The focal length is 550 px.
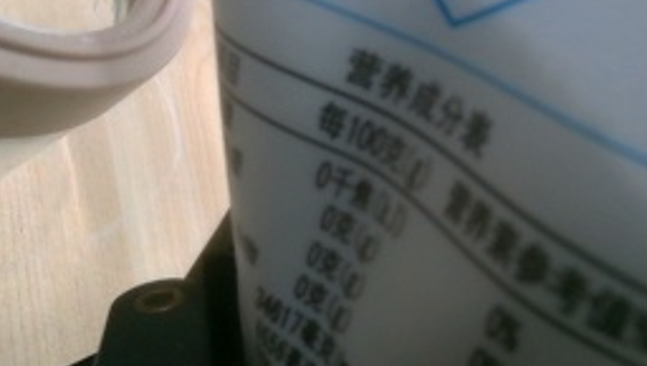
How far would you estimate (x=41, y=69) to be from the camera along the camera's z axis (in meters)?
0.072

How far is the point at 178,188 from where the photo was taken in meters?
0.220

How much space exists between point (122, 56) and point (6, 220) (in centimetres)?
10.0

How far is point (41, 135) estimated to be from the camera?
0.085 metres

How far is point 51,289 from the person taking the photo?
16.5cm

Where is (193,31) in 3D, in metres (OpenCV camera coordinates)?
(-0.061, -0.072, 0.265)

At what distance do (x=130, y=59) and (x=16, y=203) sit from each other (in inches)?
3.98

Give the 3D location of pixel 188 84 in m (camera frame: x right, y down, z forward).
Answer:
(-0.059, -0.044, 0.249)

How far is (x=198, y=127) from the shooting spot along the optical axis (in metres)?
0.243

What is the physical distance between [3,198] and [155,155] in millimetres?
61

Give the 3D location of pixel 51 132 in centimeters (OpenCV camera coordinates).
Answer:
(-4.0, -0.8, 8.6)

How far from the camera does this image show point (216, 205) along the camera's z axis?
23.3 cm

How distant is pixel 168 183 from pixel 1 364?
0.282 feet

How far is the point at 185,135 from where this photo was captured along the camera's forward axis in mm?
234

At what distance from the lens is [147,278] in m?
0.193

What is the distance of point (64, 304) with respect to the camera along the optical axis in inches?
6.52
